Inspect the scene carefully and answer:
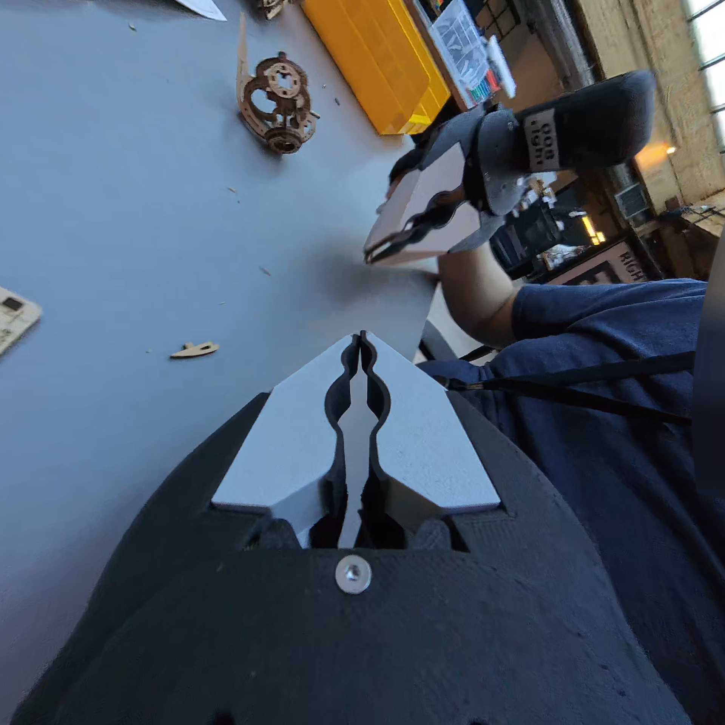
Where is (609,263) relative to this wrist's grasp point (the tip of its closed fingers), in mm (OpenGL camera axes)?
(617, 233, -607)

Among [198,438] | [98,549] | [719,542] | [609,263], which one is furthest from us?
[609,263]

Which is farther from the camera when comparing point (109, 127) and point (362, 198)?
point (362, 198)

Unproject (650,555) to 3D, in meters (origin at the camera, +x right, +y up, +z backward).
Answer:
(0.179, -0.120, -0.190)

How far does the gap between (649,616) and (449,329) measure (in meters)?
2.431

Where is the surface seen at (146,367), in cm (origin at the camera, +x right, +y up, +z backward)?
(-9.2, -0.2, -13.0)

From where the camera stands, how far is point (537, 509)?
0.063 meters

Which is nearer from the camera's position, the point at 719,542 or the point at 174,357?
the point at 174,357

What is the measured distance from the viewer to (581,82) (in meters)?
4.947

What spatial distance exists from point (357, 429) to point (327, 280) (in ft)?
0.402

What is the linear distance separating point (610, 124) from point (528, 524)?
0.237m

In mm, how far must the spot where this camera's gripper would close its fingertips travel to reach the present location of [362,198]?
276

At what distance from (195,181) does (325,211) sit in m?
0.126

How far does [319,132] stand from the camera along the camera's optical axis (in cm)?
33.8

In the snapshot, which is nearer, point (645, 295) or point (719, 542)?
point (719, 542)

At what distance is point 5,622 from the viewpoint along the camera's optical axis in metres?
0.083

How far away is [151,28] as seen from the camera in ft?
0.670

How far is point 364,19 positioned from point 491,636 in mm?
637

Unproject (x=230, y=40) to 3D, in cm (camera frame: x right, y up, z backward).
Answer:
(-11.8, 28.8, -27.3)

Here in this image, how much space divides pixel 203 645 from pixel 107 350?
0.396 ft

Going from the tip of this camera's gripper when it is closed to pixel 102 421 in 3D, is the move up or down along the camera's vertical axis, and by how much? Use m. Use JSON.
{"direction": "down", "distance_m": 0.036}

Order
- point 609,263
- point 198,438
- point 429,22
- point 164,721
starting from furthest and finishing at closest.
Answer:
1. point 429,22
2. point 609,263
3. point 198,438
4. point 164,721

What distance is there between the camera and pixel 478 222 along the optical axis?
24.5 cm

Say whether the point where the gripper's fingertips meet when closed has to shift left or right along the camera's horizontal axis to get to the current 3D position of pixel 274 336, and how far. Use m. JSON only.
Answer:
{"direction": "left", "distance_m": 0.054}

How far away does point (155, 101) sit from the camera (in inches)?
7.29

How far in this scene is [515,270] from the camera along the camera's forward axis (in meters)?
3.656

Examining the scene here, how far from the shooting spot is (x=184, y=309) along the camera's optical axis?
152 mm
